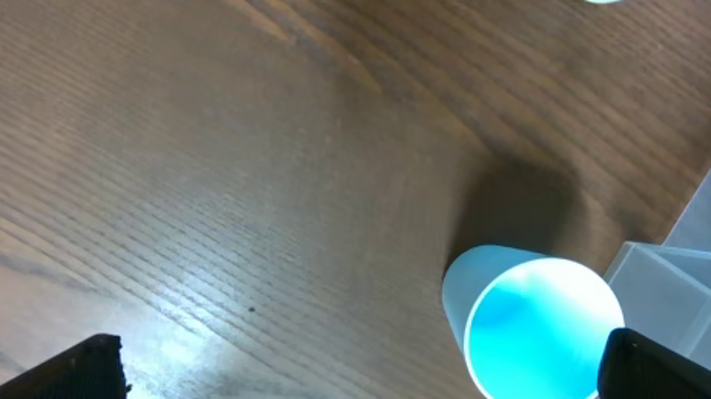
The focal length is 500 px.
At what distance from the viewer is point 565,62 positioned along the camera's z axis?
0.305 metres

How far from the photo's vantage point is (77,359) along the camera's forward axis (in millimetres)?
85

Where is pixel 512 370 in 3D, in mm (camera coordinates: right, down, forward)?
(85, 93, 274)

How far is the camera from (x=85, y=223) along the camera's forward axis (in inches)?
11.41

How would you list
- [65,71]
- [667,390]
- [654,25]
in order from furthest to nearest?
1. [654,25]
2. [65,71]
3. [667,390]

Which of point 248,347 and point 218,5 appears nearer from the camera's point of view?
point 218,5

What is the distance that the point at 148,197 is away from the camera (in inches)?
11.48

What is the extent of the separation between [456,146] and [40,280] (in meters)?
0.260

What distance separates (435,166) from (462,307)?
94 millimetres

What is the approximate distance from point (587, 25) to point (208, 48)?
230mm

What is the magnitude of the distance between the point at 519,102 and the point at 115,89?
24.0 cm

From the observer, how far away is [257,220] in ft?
0.980

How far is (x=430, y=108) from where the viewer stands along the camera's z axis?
30.1 centimetres

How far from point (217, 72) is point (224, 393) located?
0.636 ft

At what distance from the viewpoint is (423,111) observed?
0.300 metres

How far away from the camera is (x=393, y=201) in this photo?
12.00 inches

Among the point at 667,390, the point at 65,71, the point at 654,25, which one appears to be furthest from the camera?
the point at 654,25

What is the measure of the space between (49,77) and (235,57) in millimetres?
106

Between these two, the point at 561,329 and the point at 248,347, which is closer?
the point at 561,329

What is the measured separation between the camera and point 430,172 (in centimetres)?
30.5

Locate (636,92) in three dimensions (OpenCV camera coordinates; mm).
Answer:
(177, -67, 311)

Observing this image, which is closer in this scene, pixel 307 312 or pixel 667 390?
pixel 667 390

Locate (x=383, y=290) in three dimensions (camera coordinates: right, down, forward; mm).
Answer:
(17, 56, 310)
